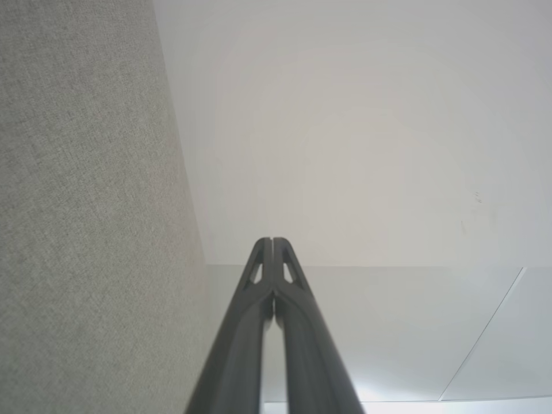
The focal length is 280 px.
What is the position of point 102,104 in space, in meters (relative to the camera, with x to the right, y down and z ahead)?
(-0.132, -0.077, 0.209)

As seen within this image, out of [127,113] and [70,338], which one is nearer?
[70,338]

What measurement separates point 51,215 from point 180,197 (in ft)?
0.676

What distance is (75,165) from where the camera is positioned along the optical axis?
0.182 metres

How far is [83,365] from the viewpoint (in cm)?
18.9

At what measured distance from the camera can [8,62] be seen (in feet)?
0.441

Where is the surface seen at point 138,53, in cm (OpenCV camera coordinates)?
(-13.4, -14.9, 26.7)

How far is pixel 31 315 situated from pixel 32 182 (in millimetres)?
73

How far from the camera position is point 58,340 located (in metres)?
0.169

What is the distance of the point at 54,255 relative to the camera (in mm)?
167

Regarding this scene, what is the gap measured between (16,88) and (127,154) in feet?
0.347

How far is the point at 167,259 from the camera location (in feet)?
1.047

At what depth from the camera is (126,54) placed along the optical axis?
0.803 ft

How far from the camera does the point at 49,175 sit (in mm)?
162

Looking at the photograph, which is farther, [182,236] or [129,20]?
[182,236]

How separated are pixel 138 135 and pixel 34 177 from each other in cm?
12.0

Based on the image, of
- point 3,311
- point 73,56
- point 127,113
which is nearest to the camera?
point 3,311

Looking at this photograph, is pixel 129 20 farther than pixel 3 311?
Yes

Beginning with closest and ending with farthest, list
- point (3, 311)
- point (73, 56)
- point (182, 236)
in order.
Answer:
point (3, 311), point (73, 56), point (182, 236)

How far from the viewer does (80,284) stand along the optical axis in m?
0.186

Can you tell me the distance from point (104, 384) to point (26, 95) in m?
0.204

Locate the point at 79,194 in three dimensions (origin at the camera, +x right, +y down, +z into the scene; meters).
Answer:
(-0.131, -0.008, 0.185)

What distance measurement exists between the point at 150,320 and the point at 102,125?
184 mm
